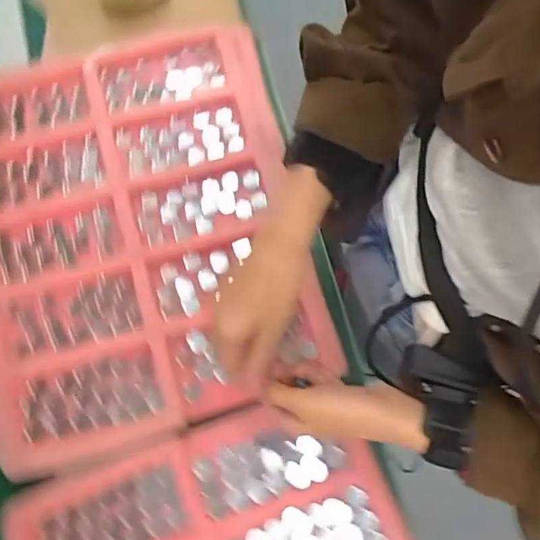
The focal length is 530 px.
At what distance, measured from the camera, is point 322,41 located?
34.5 centimetres

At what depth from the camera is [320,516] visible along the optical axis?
47.6cm

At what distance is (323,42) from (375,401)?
0.824ft

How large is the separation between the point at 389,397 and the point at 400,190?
0.510ft

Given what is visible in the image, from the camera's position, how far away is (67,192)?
55.8 centimetres

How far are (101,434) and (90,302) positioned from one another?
5.24 inches

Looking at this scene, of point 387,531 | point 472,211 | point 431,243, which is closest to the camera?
point 472,211

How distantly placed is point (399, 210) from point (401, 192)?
0.54 inches

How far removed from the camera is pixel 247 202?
57.8cm

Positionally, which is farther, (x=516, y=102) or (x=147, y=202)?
(x=147, y=202)

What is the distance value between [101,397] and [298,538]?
0.229 m

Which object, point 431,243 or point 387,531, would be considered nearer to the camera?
point 431,243

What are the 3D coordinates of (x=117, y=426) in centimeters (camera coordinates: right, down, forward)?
(-14.6, 15.1, 49.7)

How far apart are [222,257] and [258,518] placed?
0.831ft

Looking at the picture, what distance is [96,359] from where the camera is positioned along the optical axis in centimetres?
51.1

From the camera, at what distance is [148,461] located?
487mm

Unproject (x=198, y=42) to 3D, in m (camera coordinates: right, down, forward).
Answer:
(-0.086, -0.269, 0.633)

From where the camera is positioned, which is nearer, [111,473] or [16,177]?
[111,473]

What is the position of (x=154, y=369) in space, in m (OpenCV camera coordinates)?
(-0.114, 0.098, 0.514)

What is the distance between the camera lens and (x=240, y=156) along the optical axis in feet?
1.893

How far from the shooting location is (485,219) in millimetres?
317

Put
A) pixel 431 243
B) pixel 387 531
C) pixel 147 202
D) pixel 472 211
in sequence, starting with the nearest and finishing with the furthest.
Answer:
1. pixel 472 211
2. pixel 431 243
3. pixel 387 531
4. pixel 147 202

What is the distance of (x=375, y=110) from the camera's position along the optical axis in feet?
1.134
